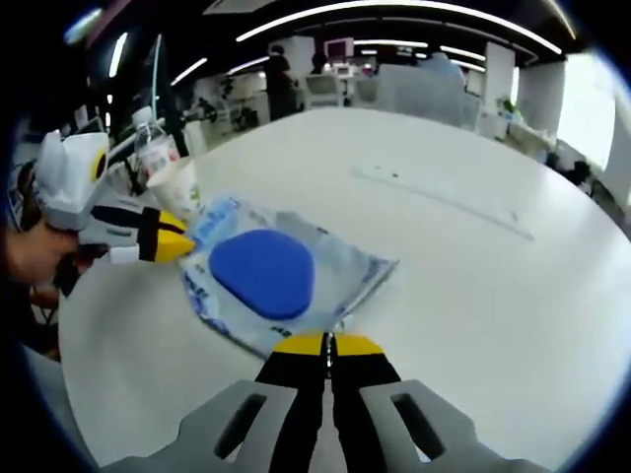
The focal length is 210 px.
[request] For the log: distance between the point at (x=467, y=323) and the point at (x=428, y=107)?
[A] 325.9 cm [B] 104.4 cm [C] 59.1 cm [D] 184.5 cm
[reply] B
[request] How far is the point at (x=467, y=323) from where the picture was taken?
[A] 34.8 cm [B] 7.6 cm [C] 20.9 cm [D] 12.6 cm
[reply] D
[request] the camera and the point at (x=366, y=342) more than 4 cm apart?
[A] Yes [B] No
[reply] A
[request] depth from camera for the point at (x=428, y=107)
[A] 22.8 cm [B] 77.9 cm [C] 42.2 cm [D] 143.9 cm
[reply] B
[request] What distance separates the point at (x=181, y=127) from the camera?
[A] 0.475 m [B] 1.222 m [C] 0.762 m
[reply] A
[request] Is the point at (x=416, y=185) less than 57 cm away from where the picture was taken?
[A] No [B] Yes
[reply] B
